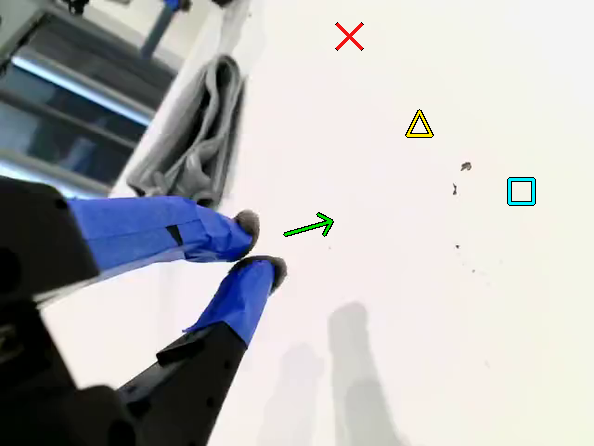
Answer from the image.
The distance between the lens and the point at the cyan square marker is 12 centimetres.
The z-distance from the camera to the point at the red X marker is 26 centimetres.
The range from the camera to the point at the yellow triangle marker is 17 centimetres.
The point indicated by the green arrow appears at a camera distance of 19 centimetres.
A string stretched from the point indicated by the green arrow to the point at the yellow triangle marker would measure 6 centimetres.
